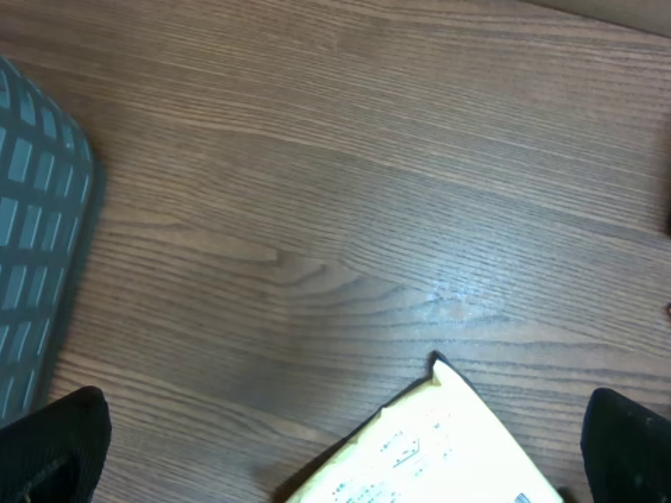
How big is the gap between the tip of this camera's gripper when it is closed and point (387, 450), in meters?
0.258

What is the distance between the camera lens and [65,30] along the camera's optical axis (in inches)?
15.16

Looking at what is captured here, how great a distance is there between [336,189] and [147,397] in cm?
22.1

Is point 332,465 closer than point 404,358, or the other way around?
point 332,465

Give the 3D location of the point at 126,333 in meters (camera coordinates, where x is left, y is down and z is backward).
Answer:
(0.165, 0.065, -0.359)

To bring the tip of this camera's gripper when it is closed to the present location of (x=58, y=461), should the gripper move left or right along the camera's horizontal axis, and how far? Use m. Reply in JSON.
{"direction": "left", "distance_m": 0.046}

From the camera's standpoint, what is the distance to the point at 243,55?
0.379 metres

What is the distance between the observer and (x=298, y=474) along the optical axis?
0.345m

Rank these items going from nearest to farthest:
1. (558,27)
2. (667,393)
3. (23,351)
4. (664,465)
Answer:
1. (664,465)
2. (23,351)
3. (667,393)
4. (558,27)

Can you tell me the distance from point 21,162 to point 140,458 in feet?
0.767

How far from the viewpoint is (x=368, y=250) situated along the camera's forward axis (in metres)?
0.360

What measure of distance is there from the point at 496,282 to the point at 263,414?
0.208 meters

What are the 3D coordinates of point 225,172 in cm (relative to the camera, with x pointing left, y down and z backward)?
(8.9, -6.4, -36.9)

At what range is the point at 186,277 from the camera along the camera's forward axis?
0.362 m

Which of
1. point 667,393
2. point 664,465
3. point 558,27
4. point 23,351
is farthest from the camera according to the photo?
point 558,27

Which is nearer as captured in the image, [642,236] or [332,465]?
[332,465]

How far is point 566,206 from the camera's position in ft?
1.176

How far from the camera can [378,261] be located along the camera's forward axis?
0.359m

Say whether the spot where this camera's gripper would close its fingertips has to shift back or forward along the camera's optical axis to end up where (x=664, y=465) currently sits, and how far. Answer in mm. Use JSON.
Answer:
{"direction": "back", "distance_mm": 27}

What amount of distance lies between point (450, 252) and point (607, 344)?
140 millimetres

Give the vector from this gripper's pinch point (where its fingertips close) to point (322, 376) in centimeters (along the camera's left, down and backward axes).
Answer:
(1.0, 6.3, -25.6)

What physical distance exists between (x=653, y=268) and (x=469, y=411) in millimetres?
187

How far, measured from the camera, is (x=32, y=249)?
0.896ft

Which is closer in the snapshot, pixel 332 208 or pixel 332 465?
pixel 332 465

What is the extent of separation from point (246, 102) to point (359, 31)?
0.112m

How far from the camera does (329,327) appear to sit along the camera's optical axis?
355mm

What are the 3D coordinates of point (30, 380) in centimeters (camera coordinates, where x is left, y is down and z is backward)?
(20.8, 8.8, -30.7)
